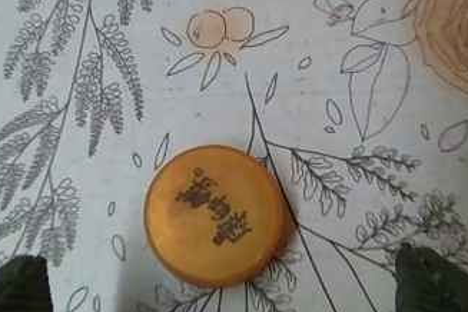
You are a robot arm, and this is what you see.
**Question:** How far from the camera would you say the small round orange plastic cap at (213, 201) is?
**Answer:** 11.6 cm

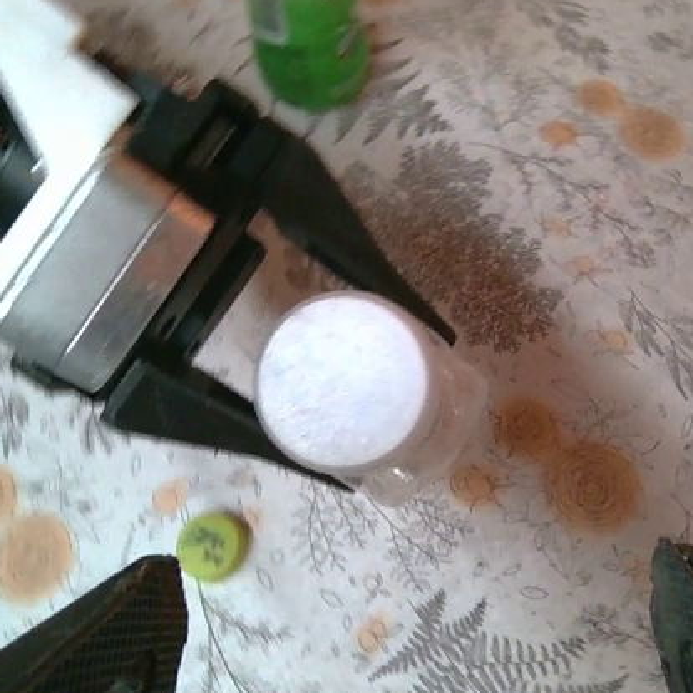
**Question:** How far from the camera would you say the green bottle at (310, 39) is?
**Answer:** 35.3 cm

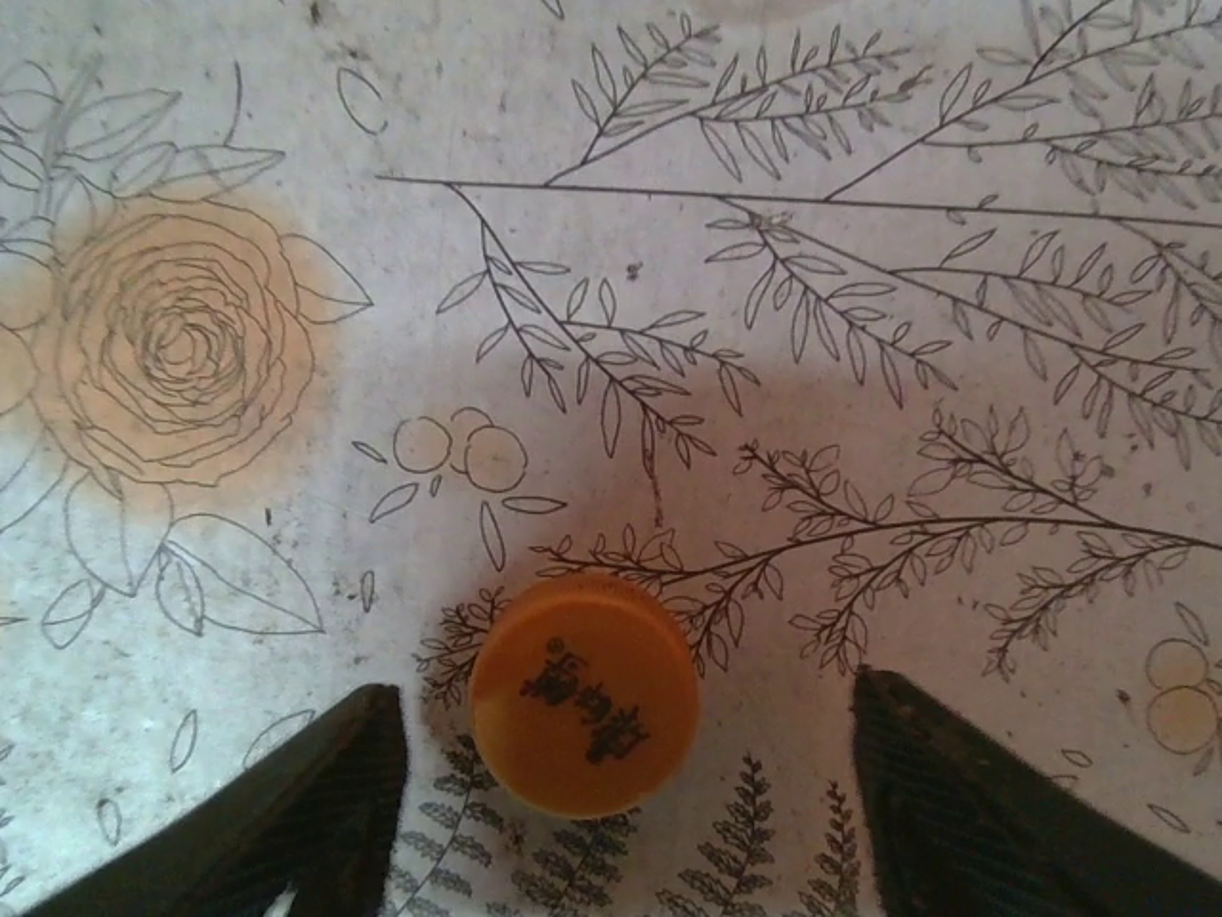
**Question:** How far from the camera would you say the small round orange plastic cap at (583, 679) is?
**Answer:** 9.3 cm

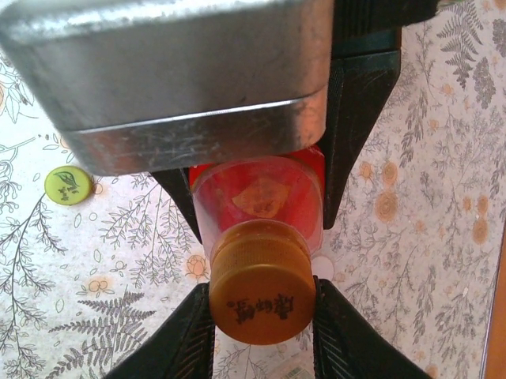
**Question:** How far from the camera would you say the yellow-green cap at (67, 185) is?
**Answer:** 22.8 cm

